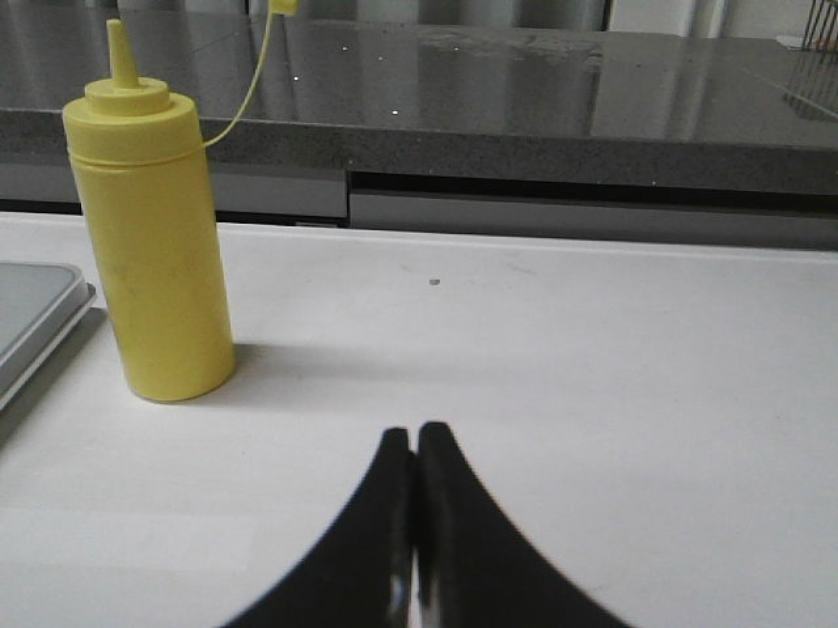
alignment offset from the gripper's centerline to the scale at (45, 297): 0.231 m to the left, 0.068 m down.
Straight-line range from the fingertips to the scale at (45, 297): 0.364 m.
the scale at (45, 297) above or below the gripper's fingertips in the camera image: Above.
